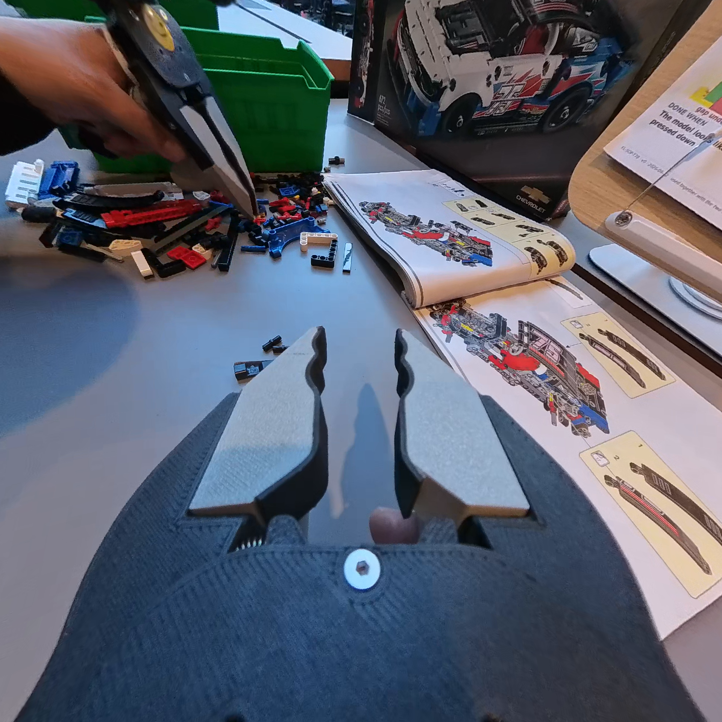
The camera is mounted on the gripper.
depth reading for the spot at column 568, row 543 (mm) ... 57
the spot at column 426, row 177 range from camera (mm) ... 452
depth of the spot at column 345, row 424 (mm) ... 206
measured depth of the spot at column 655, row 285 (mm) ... 344
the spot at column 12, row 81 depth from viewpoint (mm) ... 213
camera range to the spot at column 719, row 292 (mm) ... 241
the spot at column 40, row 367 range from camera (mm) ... 206
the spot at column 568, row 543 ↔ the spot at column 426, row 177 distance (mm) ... 504
